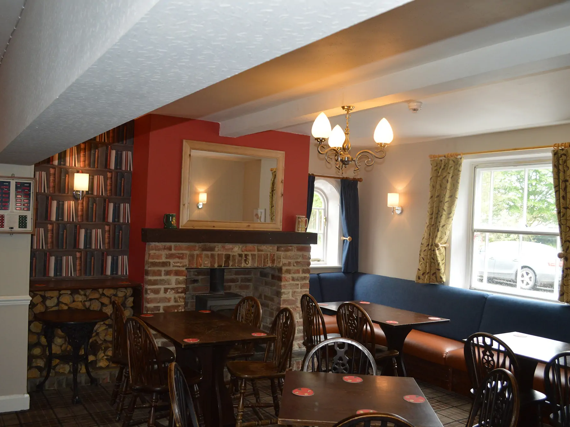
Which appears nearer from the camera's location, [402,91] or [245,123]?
[402,91]

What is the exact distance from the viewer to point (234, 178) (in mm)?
5338

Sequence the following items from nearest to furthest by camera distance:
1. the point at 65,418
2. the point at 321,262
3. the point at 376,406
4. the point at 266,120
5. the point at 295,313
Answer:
the point at 376,406
the point at 65,418
the point at 266,120
the point at 295,313
the point at 321,262

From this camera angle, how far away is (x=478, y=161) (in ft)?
18.7

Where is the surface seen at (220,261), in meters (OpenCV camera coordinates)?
(-0.64, 0.47, 5.12)

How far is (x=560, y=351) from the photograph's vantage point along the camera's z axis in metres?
3.51

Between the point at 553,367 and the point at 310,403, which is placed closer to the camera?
the point at 310,403

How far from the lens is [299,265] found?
5.60 m

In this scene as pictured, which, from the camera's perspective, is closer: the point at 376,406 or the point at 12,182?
the point at 376,406

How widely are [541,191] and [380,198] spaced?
2.16 m

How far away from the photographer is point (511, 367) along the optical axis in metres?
3.52

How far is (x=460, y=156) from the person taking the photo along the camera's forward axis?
568 cm

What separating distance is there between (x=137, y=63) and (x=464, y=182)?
5.17 metres

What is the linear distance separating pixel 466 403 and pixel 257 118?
3.17 meters

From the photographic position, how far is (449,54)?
112 inches

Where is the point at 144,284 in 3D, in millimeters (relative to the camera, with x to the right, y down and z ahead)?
(-1304, 661, 4813)

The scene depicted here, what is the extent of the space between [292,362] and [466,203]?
8.70ft

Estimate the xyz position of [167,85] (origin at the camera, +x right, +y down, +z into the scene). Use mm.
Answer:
(-321, -350, 1417)

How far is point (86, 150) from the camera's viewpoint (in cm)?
513

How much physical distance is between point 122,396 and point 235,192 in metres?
2.25

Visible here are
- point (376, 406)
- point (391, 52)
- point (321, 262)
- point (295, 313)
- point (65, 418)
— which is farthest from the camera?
point (321, 262)

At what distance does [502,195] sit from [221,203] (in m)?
3.00

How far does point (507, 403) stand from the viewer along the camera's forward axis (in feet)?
7.50
